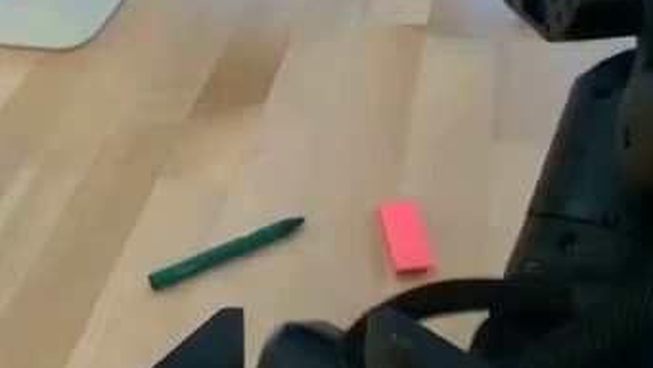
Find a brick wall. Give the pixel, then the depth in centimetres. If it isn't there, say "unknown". unknown
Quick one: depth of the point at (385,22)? 47.0cm
